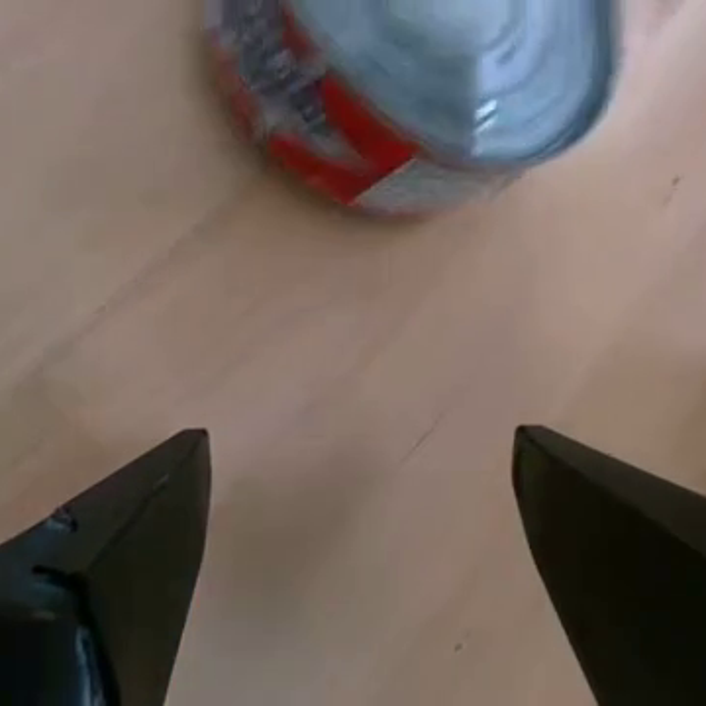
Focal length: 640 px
Question: What is the current distance between the fingertips and the red-labelled albacore tuna tin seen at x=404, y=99? Roughly is fine. Don't use digits.
Answer: six centimetres

